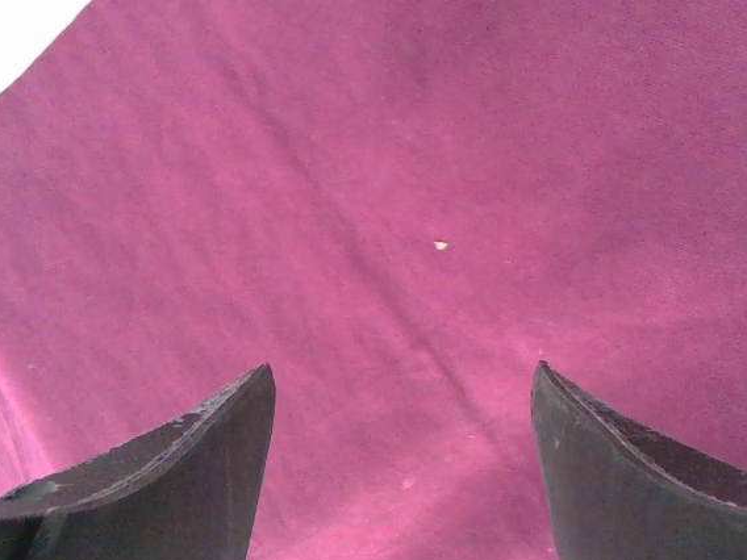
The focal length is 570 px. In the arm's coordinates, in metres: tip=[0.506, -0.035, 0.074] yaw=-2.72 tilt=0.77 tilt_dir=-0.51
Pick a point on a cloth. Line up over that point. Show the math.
Cloth: pixel (404, 197)
Spot straight below the gripper: (478, 326)
Gap right in the picture: about -0.028 m
Gap up in the picture: about 0.042 m
Picture right, in the arm's axes = (cos(yaw), sin(yaw)) = (cos(-2.72), sin(-2.72)) = (-0.912, -0.409)
Picture up, in the arm's axes = (-sin(yaw), cos(yaw)) = (0.409, -0.912)
Move = gap right * picture right + gap up * picture up = -0.028 * (-0.912, -0.409) + 0.042 * (0.409, -0.912) = (0.043, -0.027) m
Target = tip + move = (0.506, -0.035) + (0.043, -0.027) = (0.549, -0.062) m
Length of the move = sqrt(0.043^2 + (-0.027)^2) = 0.051 m
Lined up already (within 0.02 m)? 0.051 >= 0.02, so no
